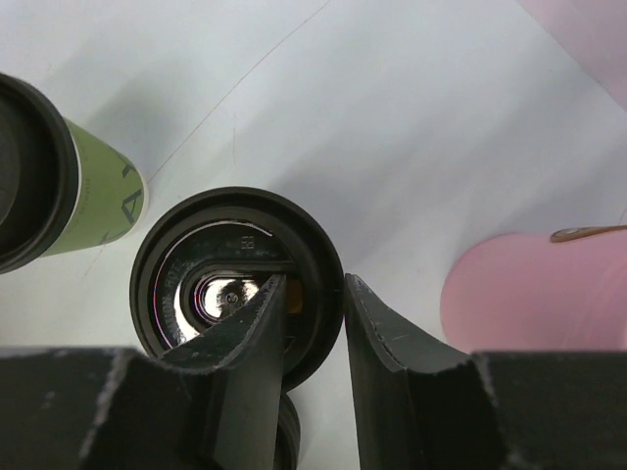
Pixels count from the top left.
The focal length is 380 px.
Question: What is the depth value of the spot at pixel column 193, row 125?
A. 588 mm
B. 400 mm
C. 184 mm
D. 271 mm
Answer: D

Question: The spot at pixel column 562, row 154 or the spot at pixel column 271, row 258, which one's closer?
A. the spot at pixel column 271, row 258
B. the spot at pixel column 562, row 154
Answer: A

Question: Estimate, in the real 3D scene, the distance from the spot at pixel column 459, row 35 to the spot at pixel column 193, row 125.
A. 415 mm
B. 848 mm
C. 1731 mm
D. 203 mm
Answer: D

